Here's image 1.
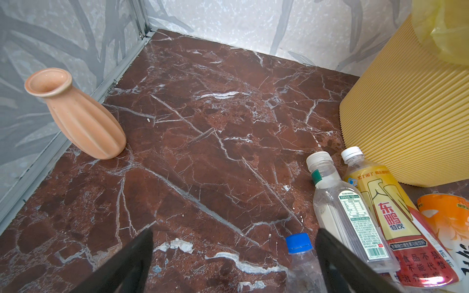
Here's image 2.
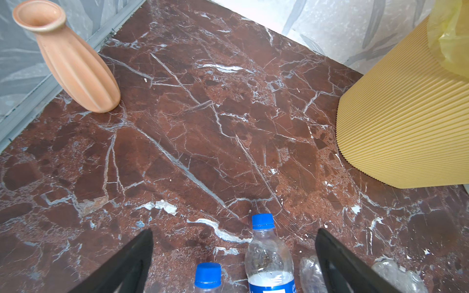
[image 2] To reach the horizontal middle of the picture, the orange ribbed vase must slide left.
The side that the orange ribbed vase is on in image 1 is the left.
